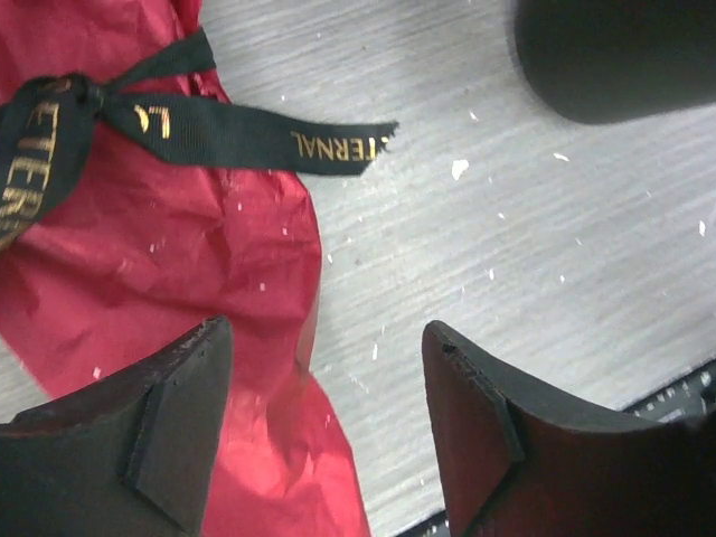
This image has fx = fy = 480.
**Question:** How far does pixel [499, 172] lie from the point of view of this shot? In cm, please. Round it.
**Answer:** Estimated at 26 centimetres.

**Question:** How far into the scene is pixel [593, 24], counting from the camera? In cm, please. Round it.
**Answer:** Close to 21 centimetres.

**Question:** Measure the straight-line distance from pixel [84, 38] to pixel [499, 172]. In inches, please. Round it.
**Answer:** It's about 8 inches.

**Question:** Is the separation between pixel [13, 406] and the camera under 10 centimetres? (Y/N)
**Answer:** N

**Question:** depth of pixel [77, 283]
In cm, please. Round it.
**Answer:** 15 centimetres or so.

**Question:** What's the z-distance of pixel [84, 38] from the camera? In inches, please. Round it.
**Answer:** Looks like 6 inches.

